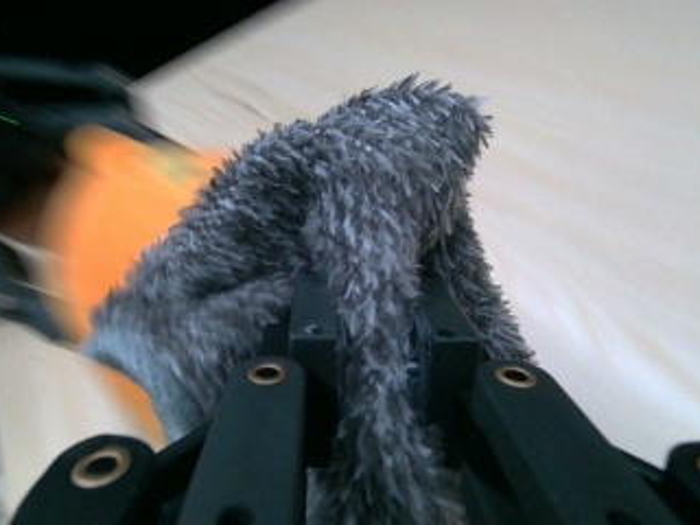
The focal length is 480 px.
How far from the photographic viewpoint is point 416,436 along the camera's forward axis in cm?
7.5

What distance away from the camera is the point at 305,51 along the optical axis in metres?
0.47

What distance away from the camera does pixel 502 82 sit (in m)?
0.35

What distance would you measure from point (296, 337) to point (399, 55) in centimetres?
39.8

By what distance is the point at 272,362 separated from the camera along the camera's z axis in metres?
0.07

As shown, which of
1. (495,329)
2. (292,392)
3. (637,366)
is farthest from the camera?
(637,366)

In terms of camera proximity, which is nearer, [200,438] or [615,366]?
[200,438]

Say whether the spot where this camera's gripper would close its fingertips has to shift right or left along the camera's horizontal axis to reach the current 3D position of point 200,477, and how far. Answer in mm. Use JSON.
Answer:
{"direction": "left", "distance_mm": 17}

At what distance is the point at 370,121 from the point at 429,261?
3.0 centimetres

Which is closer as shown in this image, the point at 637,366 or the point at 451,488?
the point at 451,488

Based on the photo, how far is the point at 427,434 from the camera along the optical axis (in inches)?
3.05

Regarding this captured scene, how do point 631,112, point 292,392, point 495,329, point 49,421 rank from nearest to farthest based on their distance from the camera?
point 292,392
point 495,329
point 49,421
point 631,112

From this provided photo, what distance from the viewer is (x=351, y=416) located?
0.07 metres

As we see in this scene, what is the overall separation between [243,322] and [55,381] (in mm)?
220

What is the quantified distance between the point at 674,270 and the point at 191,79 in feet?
1.53

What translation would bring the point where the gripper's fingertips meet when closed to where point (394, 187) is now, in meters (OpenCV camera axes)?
(0.007, -0.020, -0.025)

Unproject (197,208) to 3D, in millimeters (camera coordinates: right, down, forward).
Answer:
(-31, -11, 94)

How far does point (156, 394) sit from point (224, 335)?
1.7 cm

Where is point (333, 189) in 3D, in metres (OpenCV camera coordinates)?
(-0.003, -0.014, 0.088)

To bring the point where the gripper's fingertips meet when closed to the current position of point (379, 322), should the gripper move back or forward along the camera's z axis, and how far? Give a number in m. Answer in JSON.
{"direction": "back", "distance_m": 0.035}

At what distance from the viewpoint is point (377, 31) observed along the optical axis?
0.46 meters

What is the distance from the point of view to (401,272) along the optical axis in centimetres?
8.2

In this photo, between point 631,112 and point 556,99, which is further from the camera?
point 556,99

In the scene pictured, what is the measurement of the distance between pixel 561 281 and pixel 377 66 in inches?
10.61

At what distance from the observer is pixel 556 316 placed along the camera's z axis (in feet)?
0.69

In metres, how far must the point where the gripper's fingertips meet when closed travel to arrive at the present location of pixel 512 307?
0.13

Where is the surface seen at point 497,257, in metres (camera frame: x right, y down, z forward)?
(0.072, -0.003, 0.241)
